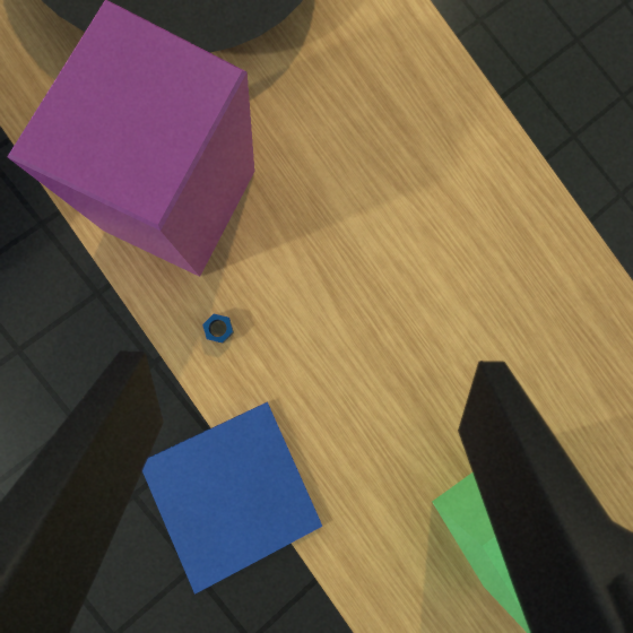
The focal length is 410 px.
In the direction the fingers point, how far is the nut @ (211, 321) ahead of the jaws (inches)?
About 4 in

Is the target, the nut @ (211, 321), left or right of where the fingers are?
Left

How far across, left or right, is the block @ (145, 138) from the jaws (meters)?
Left: 0.06 m

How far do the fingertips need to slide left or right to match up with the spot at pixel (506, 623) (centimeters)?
Right: 10 cm

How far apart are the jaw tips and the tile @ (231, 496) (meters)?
About 0.13 m

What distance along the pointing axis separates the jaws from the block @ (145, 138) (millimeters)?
About 76 mm

